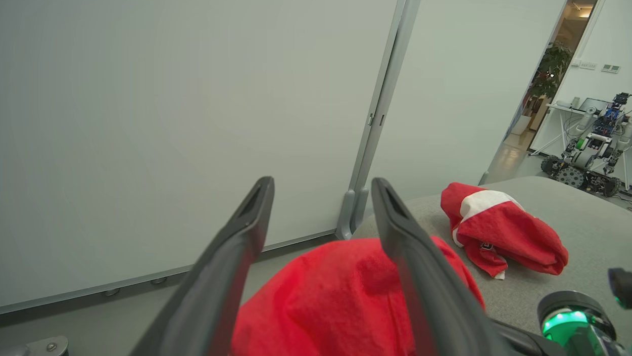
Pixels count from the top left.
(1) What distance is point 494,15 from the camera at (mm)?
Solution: 809
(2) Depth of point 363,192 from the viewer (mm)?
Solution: 876
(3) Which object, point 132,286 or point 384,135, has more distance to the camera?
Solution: point 384,135
